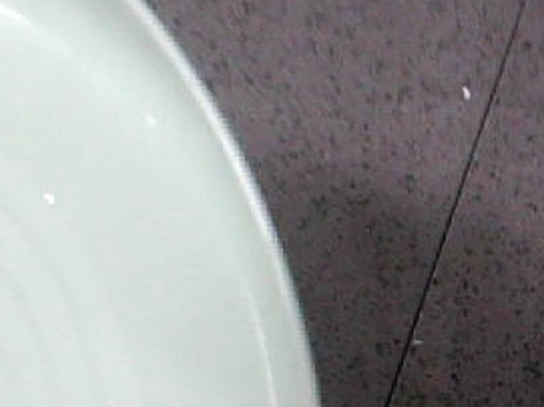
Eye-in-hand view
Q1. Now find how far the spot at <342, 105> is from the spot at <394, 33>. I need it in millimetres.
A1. 36 millimeters

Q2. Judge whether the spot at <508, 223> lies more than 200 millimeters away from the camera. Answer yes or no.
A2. yes

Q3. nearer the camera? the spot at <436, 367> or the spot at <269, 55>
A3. the spot at <436, 367>

